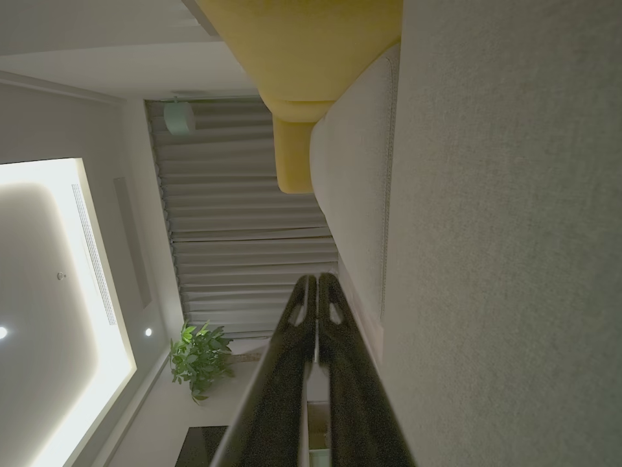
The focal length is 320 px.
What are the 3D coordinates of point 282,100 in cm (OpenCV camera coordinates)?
(-13.3, -62.1, 155.9)

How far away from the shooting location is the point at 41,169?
2331 mm

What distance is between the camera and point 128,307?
3.336m

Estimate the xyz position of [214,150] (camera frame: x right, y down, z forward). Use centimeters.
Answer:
(-108.8, -92.2, 368.4)

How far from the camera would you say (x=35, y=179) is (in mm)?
2276

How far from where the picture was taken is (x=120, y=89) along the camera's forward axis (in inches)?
111.95

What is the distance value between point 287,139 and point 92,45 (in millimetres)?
1469

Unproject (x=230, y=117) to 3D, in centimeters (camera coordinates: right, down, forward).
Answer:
(-88.1, -125.7, 360.5)

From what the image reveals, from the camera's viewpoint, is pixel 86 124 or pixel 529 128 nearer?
pixel 529 128

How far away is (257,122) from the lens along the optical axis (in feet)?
11.911

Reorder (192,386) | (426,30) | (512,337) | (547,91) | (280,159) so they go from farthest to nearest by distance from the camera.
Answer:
(192,386) → (280,159) → (426,30) → (512,337) → (547,91)

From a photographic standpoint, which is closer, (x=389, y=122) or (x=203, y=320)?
(x=389, y=122)

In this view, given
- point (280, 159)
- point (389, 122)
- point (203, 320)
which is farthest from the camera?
point (203, 320)

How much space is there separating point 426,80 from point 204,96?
11.976ft

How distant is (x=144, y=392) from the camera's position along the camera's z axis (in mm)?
3241

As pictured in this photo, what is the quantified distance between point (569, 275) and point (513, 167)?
0.199 ft

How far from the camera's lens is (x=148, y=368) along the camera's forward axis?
11.554 ft

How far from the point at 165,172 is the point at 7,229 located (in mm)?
1859

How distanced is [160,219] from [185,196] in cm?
39.1

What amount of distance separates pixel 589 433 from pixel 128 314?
153.23 inches

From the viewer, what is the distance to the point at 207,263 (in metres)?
3.995

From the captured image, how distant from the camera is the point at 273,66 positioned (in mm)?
842

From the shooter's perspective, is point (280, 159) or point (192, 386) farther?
point (192, 386)
